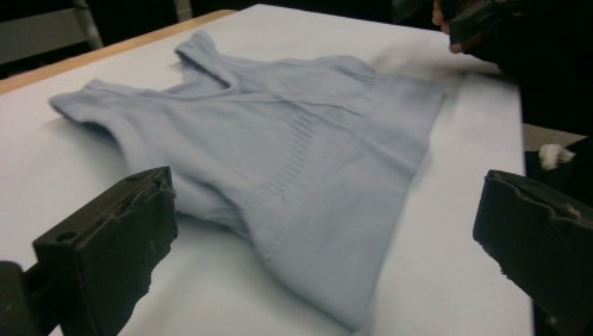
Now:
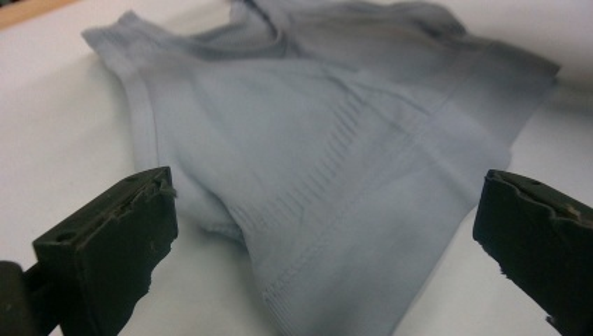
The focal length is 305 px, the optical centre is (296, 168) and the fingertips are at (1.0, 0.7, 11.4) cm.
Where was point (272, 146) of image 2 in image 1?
[246, 152]
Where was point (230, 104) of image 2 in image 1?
[204, 127]
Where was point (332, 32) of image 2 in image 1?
[273, 79]
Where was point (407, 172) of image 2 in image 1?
[357, 158]
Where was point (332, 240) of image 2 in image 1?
[312, 208]
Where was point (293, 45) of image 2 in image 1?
[244, 90]
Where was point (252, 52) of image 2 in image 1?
[212, 95]
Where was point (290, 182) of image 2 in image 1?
[267, 175]
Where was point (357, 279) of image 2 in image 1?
[339, 236]
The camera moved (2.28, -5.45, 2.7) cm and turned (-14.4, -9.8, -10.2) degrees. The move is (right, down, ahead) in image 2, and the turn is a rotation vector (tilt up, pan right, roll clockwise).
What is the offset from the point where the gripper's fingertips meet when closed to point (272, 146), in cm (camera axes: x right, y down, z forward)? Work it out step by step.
Same point in image 1: (246, 152)
Lens distortion: small
Without the rotation = (246, 152) rotated by (14.4, 9.8, 10.2) degrees = (308, 69)
Shift in y = 69 − 146 = -77 px
Pixels from centre = 69 − 168 = -99 px
Depth = (focal length × move down − pixels from centre × move ahead) / shift = (305 × (-5.45) − (-99) × 2.7) / (-77) = (-1662.25 − (-267.3)) / (-77) = -1394.95 / (-77) = 18.1 cm
Right of the camera = (x − centre x) × depth / focal length = (272 − 296) × 18.1 / 305 = -1.4 cm
Down from the camera = (y − centre y) × depth / focal length = (146 − 168) × 18.1 / 305 = -1.3 cm
Offset = (right, down, depth) − fingertips = (-1.4, -1.3, 18.1) − (1.0, 0.7, 11.4) = (-2.4, -2.0, 6.7) cm
Between the fingers? no
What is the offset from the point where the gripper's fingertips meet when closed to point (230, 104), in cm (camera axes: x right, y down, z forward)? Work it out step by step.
Same point in image 1: (204, 127)
Lens distortion: small
Without the rotation = (204, 127) rotated by (14.4, 9.8, 10.2) degrees = (270, 36)
Shift in y = 36 − 104 = -68 px
Pixels from centre = 36 − 168 = -132 px
Depth = (focal length × move down − pixels from centre × move ahead) / shift = (305 × (-5.45) − (-132) × 2.7) / (-68) = (-1662.25 − (-356.4)) / (-68) = -1305.85 / (-68) = 19.2 cm
Right of the camera = (x − centre x) × depth / focal length = (230 − 296) × 19.2 / 305 = -4.2 cm
Down from the camera = (y − centre y) × depth / focal length = (104 − 168) × 19.2 / 305 = -4.0 cm
Offset = (right, down, depth) − fingertips = (-4.2, -4.0, 19.2) − (1.0, 0.7, 11.4) = (-5.2, -4.7, 7.8) cm
Between the fingers? no
